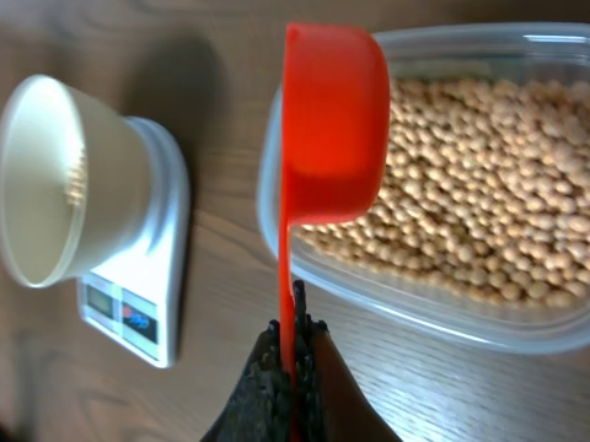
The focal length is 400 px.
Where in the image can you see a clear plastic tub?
[471,289]

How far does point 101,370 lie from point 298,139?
45.1 cm

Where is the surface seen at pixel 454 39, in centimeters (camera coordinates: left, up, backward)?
(-6.3, 7.2, -15.9)

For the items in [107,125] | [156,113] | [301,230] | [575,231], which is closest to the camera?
[575,231]

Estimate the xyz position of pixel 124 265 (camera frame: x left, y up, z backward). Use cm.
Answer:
(16.2, -4.3, -37.4)

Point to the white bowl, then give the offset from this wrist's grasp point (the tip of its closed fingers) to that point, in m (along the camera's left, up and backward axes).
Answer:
(46, 181), offset (0.240, 0.073, -0.285)

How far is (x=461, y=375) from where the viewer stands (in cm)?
22.2

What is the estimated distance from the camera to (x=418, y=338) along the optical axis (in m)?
0.236

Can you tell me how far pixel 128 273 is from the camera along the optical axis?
37.3 centimetres

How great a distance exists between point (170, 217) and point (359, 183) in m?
0.265

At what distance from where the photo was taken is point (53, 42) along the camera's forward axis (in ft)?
1.731

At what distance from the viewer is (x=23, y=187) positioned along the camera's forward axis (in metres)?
0.369

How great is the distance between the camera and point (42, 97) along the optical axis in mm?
323

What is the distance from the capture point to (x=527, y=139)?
0.529ft

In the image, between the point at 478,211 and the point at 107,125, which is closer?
the point at 478,211

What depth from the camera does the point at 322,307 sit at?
275 millimetres

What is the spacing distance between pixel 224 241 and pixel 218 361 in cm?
10.2

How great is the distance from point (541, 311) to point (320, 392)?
120mm

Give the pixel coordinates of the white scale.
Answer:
(145, 298)

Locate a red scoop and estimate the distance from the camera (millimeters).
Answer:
(332,123), 98 millimeters

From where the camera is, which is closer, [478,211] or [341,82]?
[341,82]
